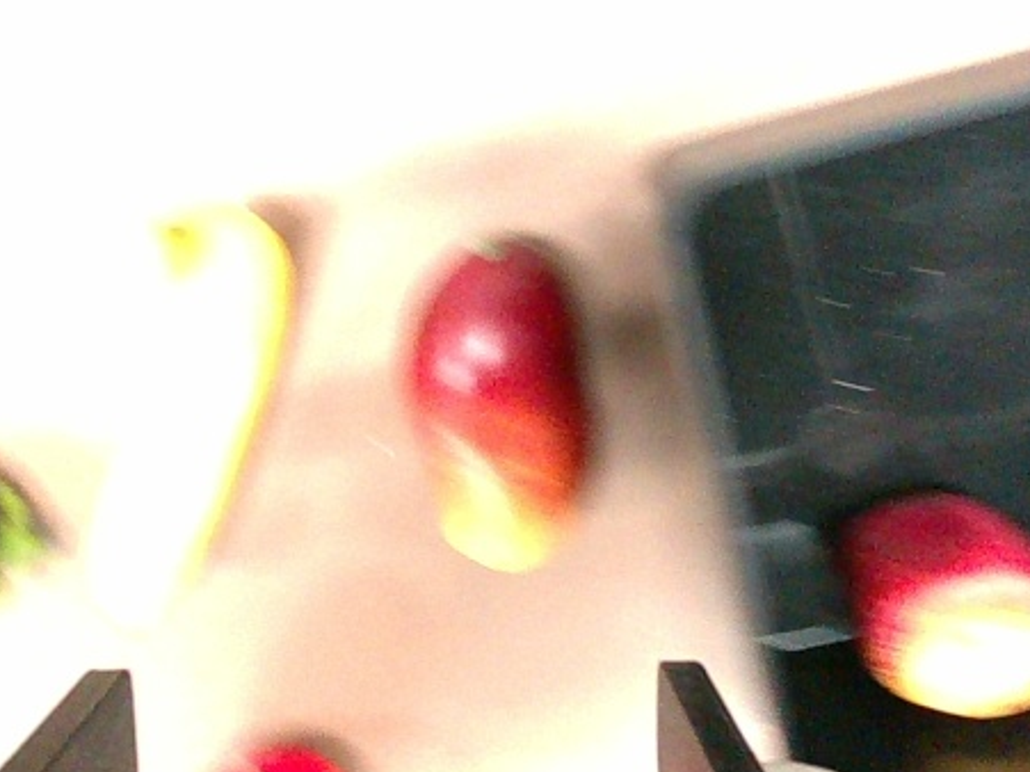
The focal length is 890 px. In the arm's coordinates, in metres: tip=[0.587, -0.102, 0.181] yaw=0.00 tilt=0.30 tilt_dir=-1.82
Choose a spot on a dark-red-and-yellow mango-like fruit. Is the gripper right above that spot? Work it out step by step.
Dark-red-and-yellow mango-like fruit: pixel (501, 396)
Where the gripper would land: (453, 394)
Gap right in the image ≈ 0.016 m
Gap up in the image ≈ 0.000 m
Image right, in the arm's axes = (cos(yaw), sin(yaw)) = (cos(0.00), sin(0.00)) = (1.000, 0.000)
Image up, in the arm's axes = (-sin(yaw), cos(yaw)) = (0.000, 1.000)
Move = gap right × image right + gap up × image up = 0.016 × (1.000, 0.000) + 0.000 × (0.000, 1.000) = (0.016, 0.000) m
Goal = tip + move = (0.587, -0.102) + (0.016, 0.000) = (0.603, -0.102) m
Length of the move = √(0.016² + 0.000²) = 0.016 m
Lined up (within 0.02 m)? 0.016 < 0.02, so yes
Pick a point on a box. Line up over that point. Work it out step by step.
Box: pixel (953, 272)
Where the gripper would land: (453, 394)
Gap right in the image ≈ 0.177 m
Gap up in the image ≈ 0.024 m
Image right, in the arm's axes = (cos(yaw), sin(yaw)) = (cos(0.00), sin(0.00)) = (1.000, 0.000)
Image up, in the arm's axes = (-sin(yaw), cos(yaw)) = (0.000, 1.000)
Move = gap right × image right + gap up × image up = 0.177 × (1.000, 0.000) + 0.024 × (0.000, 1.000) = (0.177, 0.024) m
Goal = tip + move = (0.587, -0.102) + (0.177, 0.024) = (0.764, -0.078) m
Length of the move = √(0.177² + 0.024²) = 0.179 m
Already lined up (within 0.02 m)? 0.179 ≥ 0.02, so no
